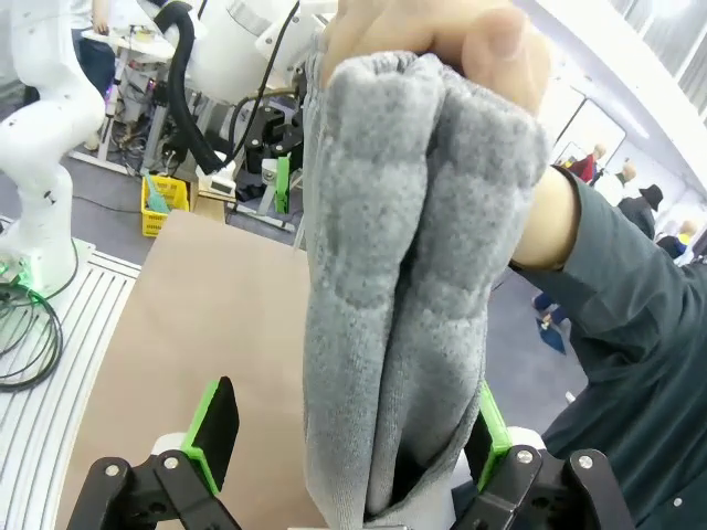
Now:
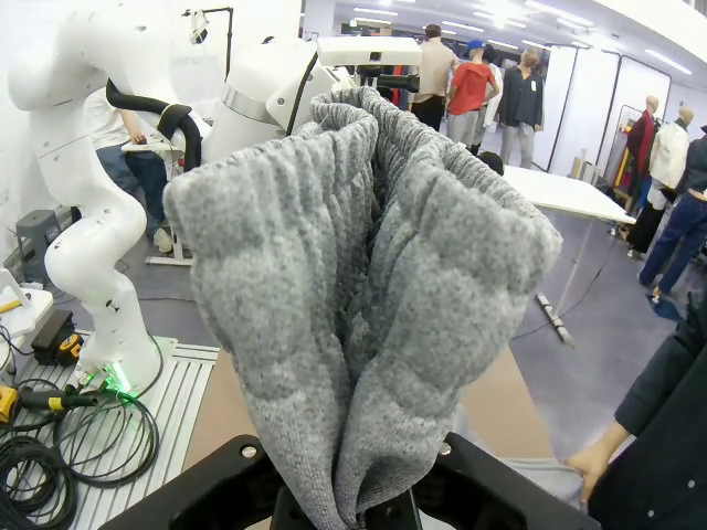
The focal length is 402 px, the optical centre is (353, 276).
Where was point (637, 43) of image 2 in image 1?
[607, 93]
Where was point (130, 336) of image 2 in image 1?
[57, 233]
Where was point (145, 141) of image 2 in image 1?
[107, 33]
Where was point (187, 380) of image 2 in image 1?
[97, 290]
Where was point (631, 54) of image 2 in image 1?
[596, 100]
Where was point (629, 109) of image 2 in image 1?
[575, 147]
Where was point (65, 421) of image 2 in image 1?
out of view
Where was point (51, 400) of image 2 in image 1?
out of view
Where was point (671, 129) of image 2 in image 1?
[609, 180]
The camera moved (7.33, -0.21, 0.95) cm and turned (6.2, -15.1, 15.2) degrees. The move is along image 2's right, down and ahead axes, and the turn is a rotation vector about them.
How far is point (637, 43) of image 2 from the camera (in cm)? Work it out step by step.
Match in image 1: (607, 93)
Lens distortion: too large to triangulate
Estimated depth ≈ 353.0 cm
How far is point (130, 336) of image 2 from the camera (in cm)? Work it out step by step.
Match in image 1: (57, 233)
Lens distortion: too large to triangulate
Estimated depth ≈ 72.3 cm
